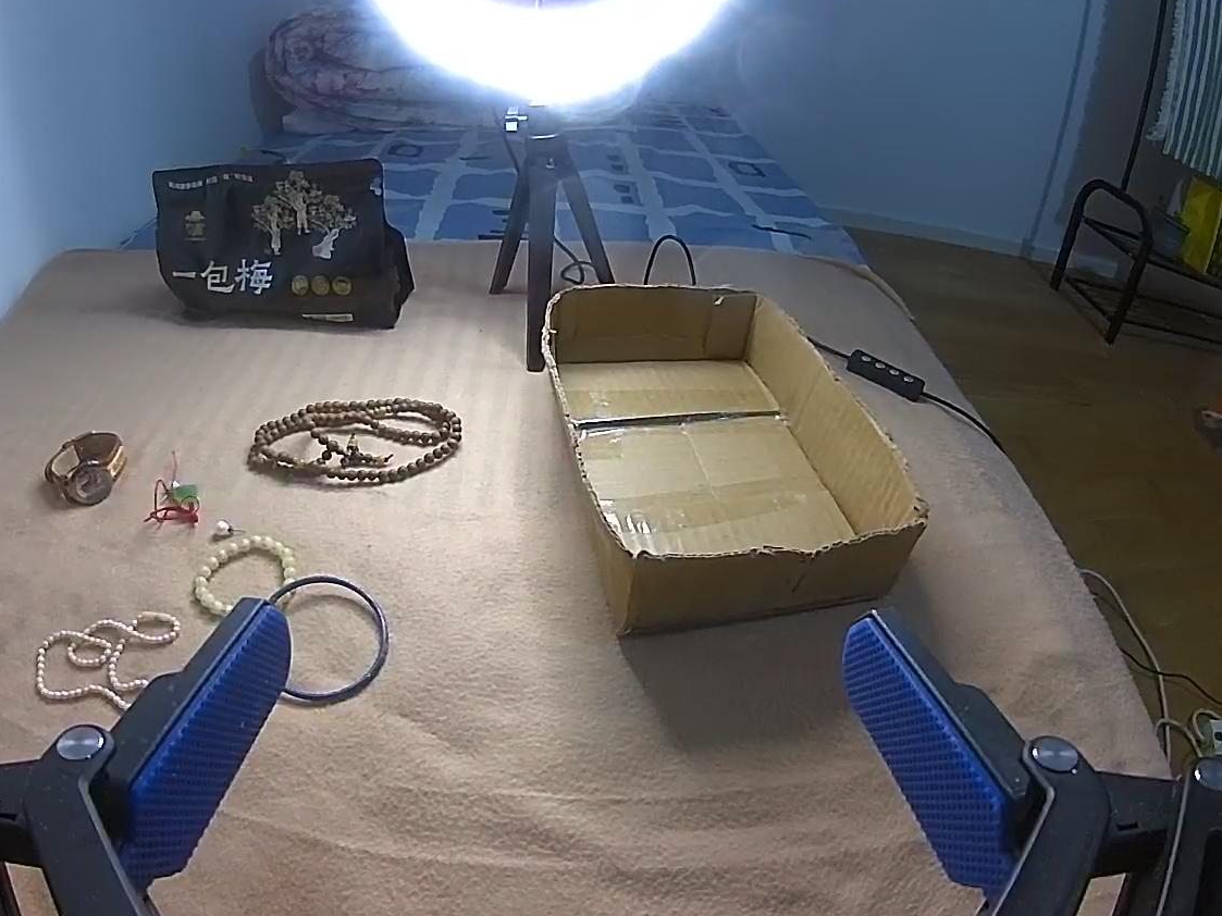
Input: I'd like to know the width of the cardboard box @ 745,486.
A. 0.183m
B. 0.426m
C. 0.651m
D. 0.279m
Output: A
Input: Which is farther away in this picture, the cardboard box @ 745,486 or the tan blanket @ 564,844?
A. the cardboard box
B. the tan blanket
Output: A
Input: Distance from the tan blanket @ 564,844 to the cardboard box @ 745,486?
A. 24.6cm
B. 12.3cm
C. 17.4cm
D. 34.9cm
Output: A
